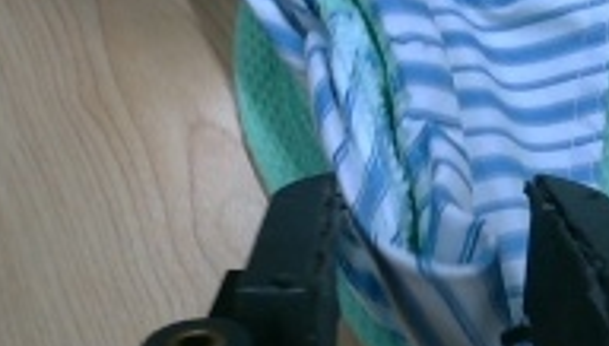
### Under 200mm from the camera, point (x=518, y=147)? Answer in JSON.
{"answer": true}

### Can you tell how far point (x=480, y=287) is from the camera? In mm, please. Answer in JSON.
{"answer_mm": 96}

### Would you say point (x=344, y=119) is behind point (x=74, y=138), depth-wise, from the camera's view? Answer in JSON.
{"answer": false}

### Estimate the true distance between point (x=556, y=20) and point (x=74, y=138). In mm, please. Answer in JSON.
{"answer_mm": 110}

### From this vantage point, how far off is point (x=578, y=17)? In mm, please. Answer in JSON.
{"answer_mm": 150}

### Point (x=556, y=20) is how far from the camera? In mm, please. Answer in JSON.
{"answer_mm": 151}

### how far is point (x=20, y=249) from point (x=344, y=119) in real life
In mm, please. Answer in JSON.
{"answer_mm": 74}

